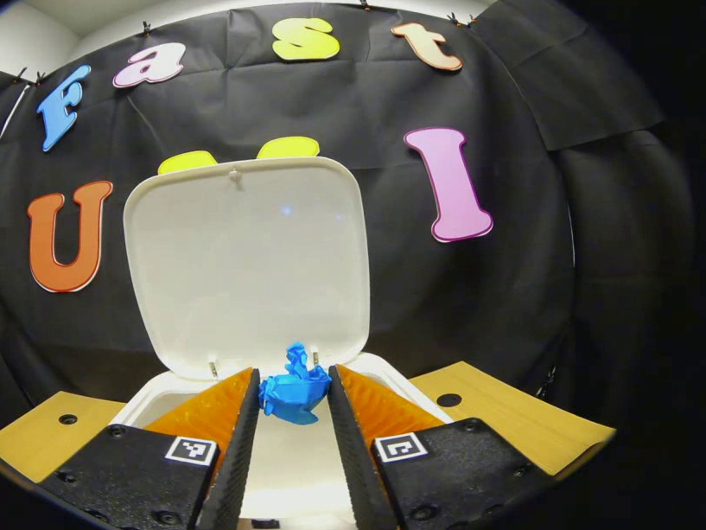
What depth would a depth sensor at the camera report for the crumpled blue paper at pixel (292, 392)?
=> In camera coordinates, the crumpled blue paper at pixel (292, 392) has a depth of 0.113 m.
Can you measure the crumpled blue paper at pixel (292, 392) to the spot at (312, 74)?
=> The straight-line distance between the crumpled blue paper at pixel (292, 392) and the spot at (312, 74) is 0.690 m.
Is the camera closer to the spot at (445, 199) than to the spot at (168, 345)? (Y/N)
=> N.
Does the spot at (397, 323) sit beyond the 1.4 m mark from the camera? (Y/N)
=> N.
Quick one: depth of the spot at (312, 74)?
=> The distance from the camera to the spot at (312, 74) comes out to 0.498 m.
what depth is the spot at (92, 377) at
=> From the lens, the spot at (92, 377) is about 0.360 m away.
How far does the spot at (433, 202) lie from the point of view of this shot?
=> The spot at (433, 202) is at a depth of 0.553 m.
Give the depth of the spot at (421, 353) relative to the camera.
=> The estimated depth of the spot at (421, 353) from the camera is 0.618 m.
